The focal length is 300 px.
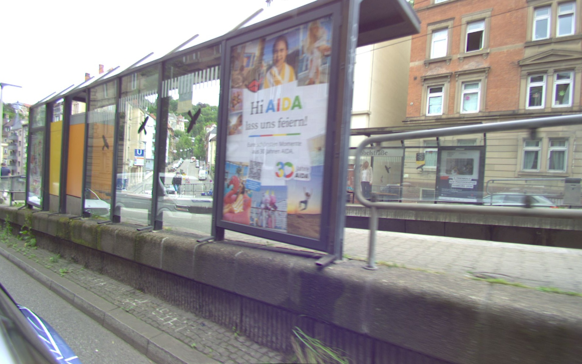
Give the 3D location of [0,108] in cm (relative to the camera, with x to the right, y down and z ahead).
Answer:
(-990, -244, 1047)

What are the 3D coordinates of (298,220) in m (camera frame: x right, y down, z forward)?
(0.49, 1.64, 12.89)

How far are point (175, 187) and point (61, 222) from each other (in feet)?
49.0

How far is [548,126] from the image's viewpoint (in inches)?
60.4

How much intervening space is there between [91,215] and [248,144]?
4055 mm

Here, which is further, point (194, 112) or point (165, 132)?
point (165, 132)

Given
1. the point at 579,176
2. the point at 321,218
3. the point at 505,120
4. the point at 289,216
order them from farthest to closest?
the point at 289,216, the point at 321,218, the point at 579,176, the point at 505,120

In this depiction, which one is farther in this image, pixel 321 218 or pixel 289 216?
pixel 289 216

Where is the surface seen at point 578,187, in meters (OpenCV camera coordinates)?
(7.90, 0.18, 8.17)

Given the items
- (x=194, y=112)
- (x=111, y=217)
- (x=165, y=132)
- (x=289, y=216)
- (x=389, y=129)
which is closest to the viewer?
(x=389, y=129)

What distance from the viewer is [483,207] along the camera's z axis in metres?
1.69

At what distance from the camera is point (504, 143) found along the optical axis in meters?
1.59

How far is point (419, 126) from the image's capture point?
1899 millimetres

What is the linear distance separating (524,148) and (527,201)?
267 millimetres

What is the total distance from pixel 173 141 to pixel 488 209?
15.8 metres

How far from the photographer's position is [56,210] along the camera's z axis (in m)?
6.41

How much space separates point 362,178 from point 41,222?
6.80 meters

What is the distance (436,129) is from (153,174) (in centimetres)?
318

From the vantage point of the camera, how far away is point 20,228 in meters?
7.46

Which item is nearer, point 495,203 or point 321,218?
point 495,203

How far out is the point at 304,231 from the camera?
12.6m

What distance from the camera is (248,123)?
2.81 metres

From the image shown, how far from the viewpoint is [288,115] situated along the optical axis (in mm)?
2539
